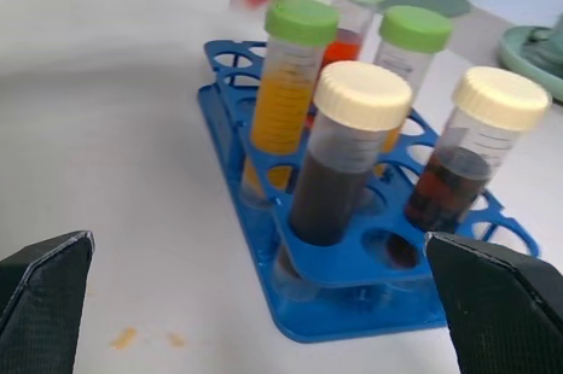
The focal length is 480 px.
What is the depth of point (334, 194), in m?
0.199
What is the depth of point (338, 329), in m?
0.229
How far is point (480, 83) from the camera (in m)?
0.192
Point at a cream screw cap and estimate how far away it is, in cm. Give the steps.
Location: (363, 97)
Opposite edges: (319, 83), (408, 110)
Size in pixels = √((408 − 319)² + (110 − 83)²) = 93 px
Actual size ≈ 3.5 cm
Depth = focal length × actual size ÷ size in pixels = 480 × 3.5 ÷ 93 = 18.1 cm
